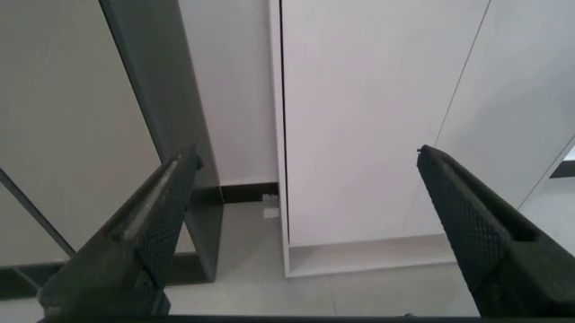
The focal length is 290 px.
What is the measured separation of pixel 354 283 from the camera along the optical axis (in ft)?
1.97

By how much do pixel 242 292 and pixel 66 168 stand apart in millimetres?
386

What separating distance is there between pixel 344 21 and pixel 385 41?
2.08 inches

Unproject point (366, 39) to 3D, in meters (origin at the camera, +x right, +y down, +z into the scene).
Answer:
(0.083, -0.134, 0.309)

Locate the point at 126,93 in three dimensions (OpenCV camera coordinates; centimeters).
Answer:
(-17.9, -7.9, 32.0)

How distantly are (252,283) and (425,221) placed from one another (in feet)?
1.19

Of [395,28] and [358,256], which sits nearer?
[395,28]

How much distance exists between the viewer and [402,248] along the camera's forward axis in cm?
63.0

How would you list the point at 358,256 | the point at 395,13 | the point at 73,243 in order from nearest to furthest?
the point at 395,13 → the point at 73,243 → the point at 358,256

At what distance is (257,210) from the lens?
0.75m

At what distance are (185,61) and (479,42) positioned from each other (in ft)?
1.40

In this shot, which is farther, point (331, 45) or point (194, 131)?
point (194, 131)

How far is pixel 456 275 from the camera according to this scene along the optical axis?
0.61 m

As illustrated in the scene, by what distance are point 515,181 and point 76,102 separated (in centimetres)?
64.2

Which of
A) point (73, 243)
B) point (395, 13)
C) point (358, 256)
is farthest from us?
point (358, 256)

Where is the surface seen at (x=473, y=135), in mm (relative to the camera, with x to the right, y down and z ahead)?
(262, -42, 408)

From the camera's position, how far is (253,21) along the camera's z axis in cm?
50.1

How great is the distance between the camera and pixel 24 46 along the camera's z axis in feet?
0.92

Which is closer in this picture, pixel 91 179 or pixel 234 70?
pixel 91 179

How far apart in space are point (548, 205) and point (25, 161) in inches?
42.02

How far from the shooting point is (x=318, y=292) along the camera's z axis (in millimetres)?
589

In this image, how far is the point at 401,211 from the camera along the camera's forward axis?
1.623ft

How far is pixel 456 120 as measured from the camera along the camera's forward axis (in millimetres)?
389
